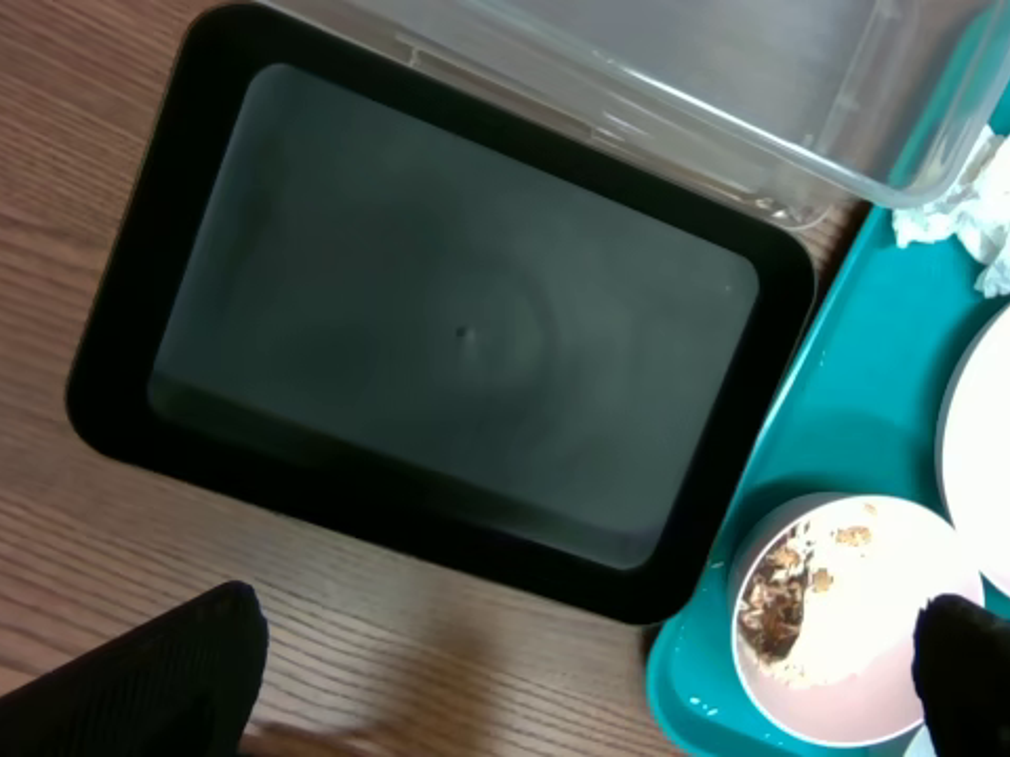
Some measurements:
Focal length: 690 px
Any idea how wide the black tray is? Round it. Approx. 20 cm.
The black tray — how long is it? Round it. Approx. 28 cm.
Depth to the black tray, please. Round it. Approx. 32 cm.
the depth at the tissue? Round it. Approx. 31 cm.
